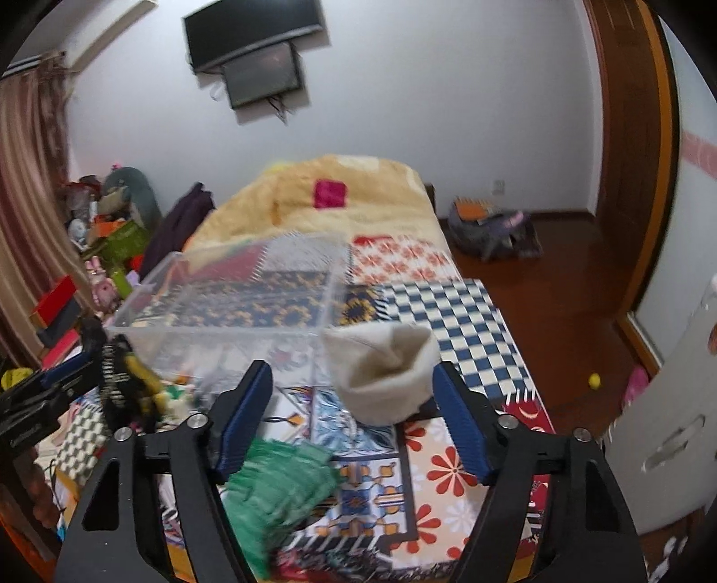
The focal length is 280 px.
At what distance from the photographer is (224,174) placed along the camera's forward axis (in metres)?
1.426

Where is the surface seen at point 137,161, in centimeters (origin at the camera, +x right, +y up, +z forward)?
(-144.3, 92.1, 128.9)

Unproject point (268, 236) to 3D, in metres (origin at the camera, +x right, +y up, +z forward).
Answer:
(-0.177, 0.131, 0.568)

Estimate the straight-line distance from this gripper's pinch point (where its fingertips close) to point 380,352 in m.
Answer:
0.028

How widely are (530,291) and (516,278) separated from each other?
0.108 meters

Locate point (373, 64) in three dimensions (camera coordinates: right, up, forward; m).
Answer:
(0.116, 1.198, 1.047)

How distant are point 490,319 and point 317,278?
214 millimetres

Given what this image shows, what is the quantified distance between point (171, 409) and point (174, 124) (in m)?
1.764

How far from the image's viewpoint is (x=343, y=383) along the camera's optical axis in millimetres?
144

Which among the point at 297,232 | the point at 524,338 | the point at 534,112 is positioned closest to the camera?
the point at 297,232

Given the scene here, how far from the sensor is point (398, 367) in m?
0.168

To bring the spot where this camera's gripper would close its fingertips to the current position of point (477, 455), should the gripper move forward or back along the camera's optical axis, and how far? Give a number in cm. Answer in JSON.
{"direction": "back", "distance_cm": 6.6}

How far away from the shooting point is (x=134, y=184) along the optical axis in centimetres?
127.9

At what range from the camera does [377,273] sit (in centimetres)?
46.4

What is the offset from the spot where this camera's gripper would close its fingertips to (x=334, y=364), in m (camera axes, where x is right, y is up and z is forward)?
(-0.009, 0.002, 0.012)

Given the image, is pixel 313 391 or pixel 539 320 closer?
pixel 313 391

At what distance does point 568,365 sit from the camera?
0.769 metres

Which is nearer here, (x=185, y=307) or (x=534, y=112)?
(x=185, y=307)

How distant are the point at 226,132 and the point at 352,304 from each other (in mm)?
1515

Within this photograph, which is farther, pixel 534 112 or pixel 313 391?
pixel 534 112

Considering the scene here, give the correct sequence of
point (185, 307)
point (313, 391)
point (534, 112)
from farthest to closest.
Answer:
point (534, 112) > point (185, 307) > point (313, 391)

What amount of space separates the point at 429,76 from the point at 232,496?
166.9cm

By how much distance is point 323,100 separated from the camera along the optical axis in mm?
1183

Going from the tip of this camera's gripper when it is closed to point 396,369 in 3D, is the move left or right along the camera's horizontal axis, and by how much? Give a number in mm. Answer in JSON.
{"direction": "right", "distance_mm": 28}

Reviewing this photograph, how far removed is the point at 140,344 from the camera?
8.95 inches

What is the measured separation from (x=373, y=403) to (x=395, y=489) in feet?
0.225

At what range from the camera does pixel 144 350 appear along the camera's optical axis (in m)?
0.235
